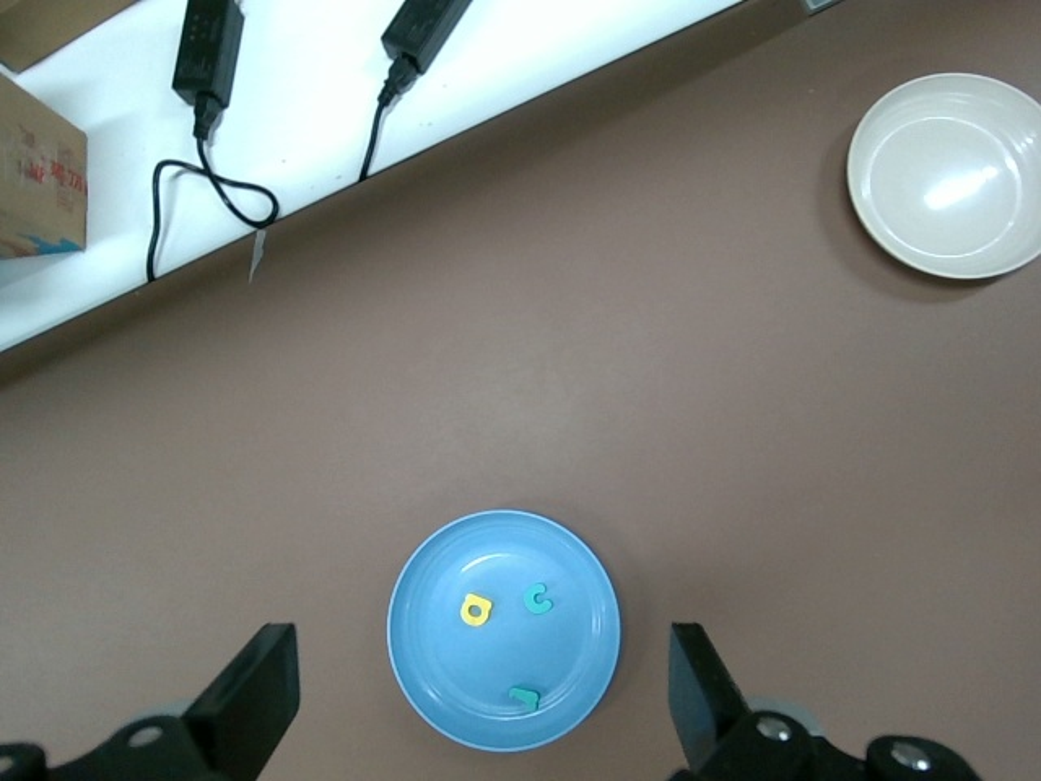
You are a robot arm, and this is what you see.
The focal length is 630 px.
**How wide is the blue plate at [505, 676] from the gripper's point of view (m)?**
around 0.198m

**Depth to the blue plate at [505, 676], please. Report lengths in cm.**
around 54.1cm

